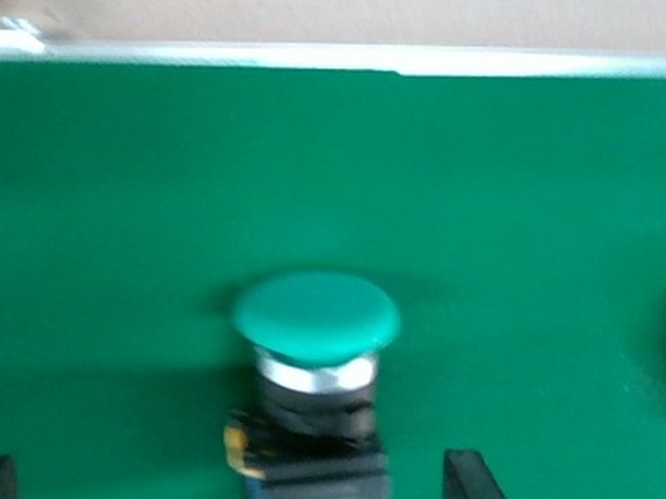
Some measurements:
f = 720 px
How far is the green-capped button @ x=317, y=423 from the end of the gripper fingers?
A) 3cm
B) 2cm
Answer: A
